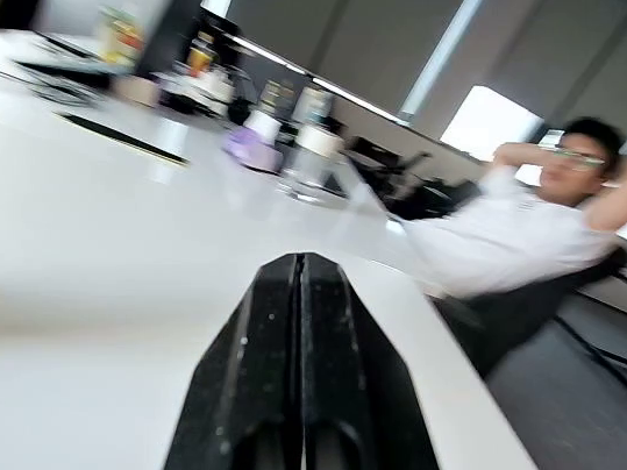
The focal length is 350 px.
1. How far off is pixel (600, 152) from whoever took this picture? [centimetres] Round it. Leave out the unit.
96
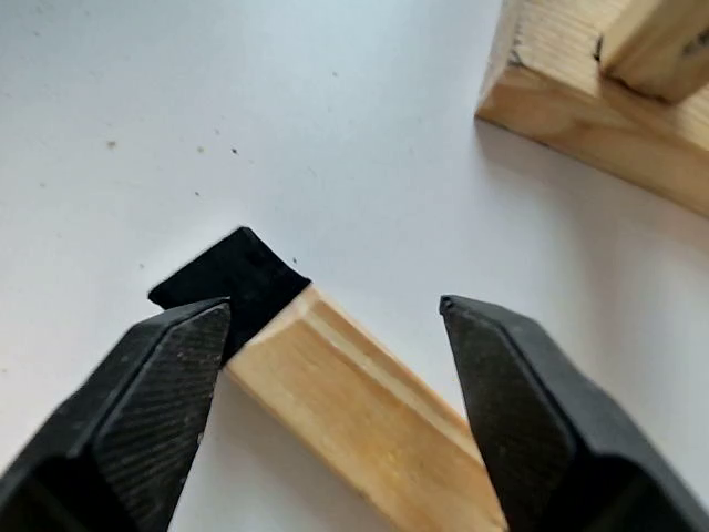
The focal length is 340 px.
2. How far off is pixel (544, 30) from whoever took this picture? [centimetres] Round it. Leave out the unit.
13
